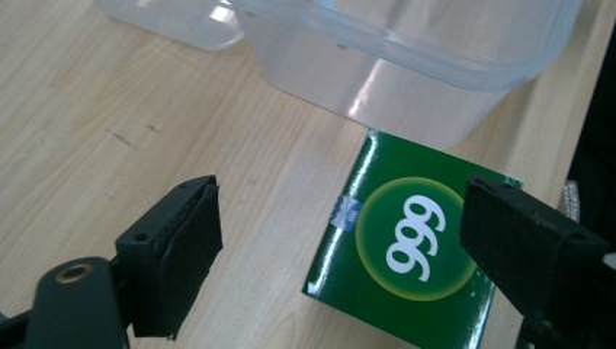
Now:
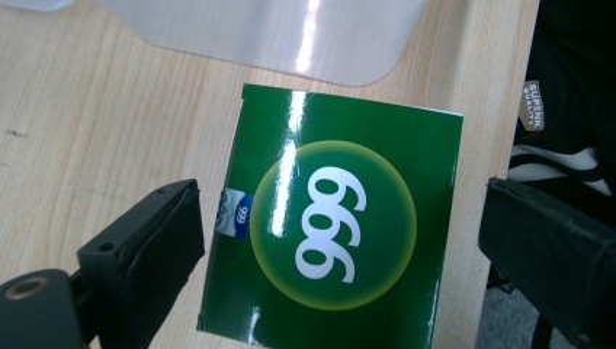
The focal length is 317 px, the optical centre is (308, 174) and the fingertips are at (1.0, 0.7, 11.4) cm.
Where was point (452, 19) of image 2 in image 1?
[511, 116]
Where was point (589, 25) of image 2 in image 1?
out of view
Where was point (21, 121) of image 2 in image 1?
[160, 120]
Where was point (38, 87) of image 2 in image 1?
[179, 99]
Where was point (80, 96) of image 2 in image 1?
[209, 112]
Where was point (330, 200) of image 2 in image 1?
[419, 219]
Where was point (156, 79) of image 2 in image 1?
[270, 111]
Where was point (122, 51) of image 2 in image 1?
[249, 86]
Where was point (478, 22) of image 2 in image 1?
[533, 123]
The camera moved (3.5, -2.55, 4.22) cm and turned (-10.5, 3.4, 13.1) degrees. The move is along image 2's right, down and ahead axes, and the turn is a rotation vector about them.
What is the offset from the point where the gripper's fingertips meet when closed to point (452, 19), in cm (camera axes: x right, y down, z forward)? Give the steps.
Match in image 1: (511, 116)
Lens distortion: small, but the parallax is too slight for a reliable depth
Depth by eye: about 19.0 cm
Right of the camera: about 8.8 cm
Down from the camera: about -9.4 cm
Offset = (right, down, depth) - fingertips = (8.8, -9.4, 19.0) - (1.0, 0.7, 11.4) = (7.8, -10.1, 7.6) cm
Is that point where the fingertips would close? no
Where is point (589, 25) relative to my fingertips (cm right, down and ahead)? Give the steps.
Match in image 1: out of view, so can't triangulate
Depth by eye: about 23.0 cm
Right of the camera: about 20.6 cm
Down from the camera: about -10.9 cm
Offset = (right, down, depth) - fingertips = (20.6, -10.9, 23.0) - (1.0, 0.7, 11.4) = (19.6, -11.6, 11.6) cm
Is that point where the fingertips would close? no
